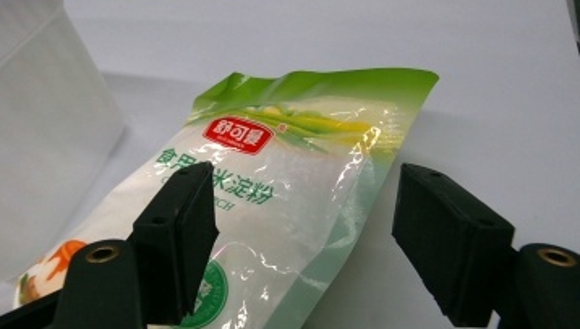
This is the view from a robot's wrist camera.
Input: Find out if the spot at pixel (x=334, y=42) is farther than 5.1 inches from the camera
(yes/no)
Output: Yes.
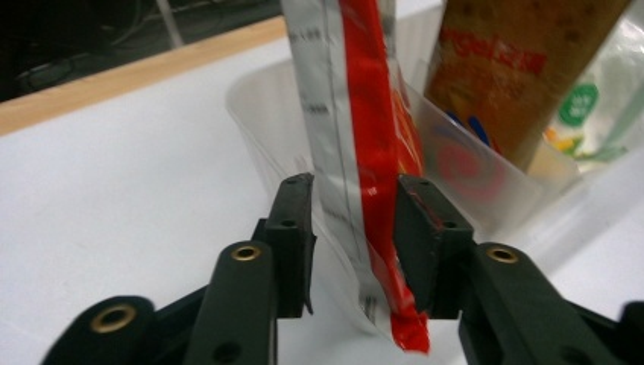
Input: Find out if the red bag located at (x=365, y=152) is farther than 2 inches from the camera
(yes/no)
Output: Yes.
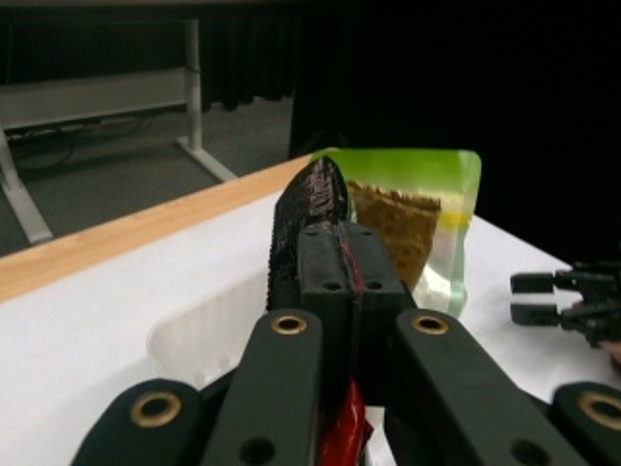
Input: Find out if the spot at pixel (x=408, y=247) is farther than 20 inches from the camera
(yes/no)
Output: No.
